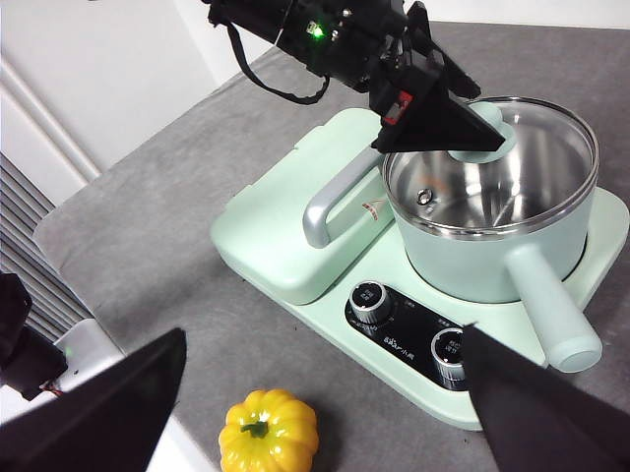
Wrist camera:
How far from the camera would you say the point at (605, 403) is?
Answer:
About 8.1cm.
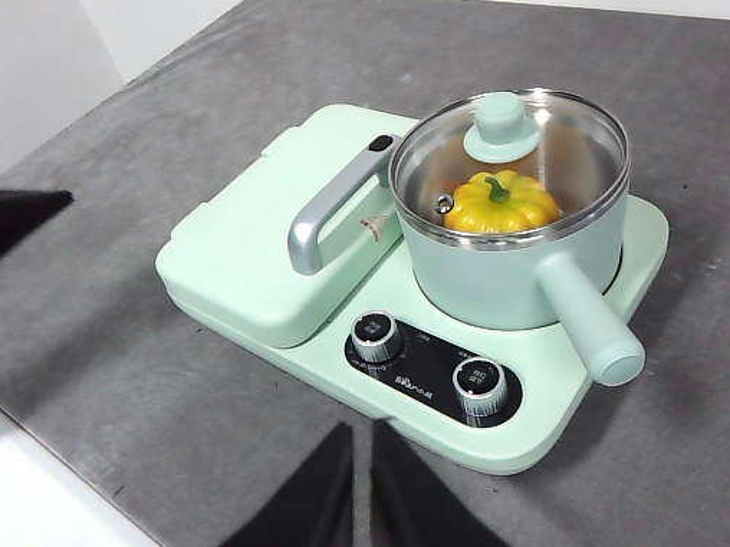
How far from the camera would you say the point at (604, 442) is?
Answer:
About 43.8cm.
